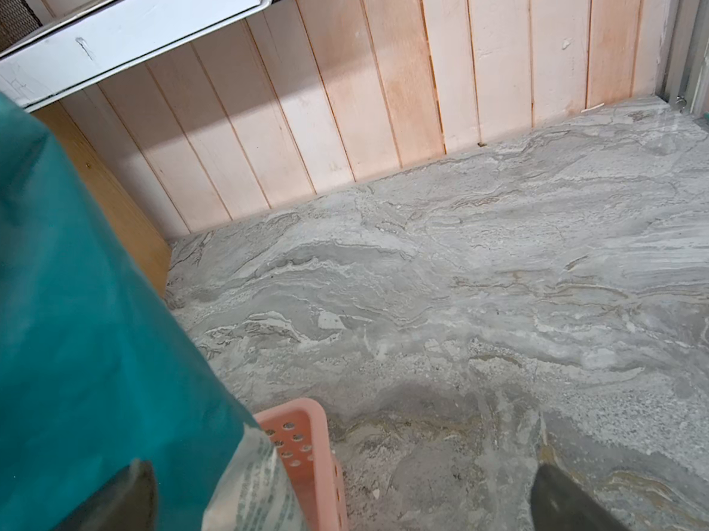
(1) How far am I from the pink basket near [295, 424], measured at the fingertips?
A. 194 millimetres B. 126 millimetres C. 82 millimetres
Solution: A.
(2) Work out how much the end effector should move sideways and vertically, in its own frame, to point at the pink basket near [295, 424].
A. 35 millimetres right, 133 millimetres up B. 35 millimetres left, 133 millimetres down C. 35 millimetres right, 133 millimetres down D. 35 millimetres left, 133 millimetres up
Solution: B.
